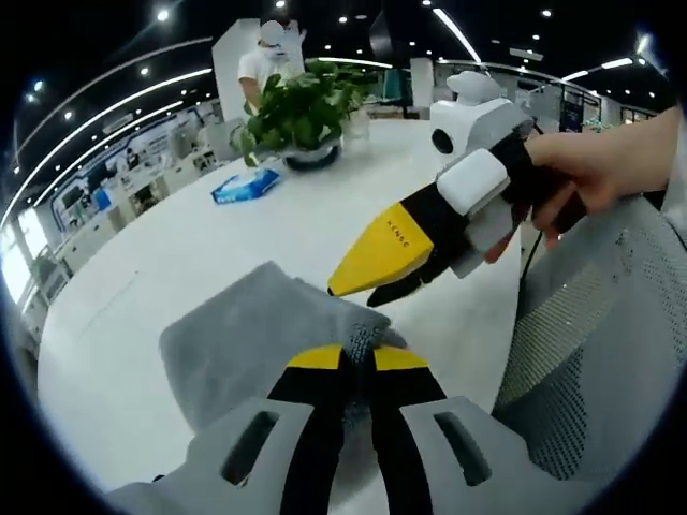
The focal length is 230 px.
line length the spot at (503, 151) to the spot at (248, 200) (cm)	53.5
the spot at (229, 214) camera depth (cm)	46.2
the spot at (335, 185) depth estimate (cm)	49.7
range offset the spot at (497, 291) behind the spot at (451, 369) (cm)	5.5
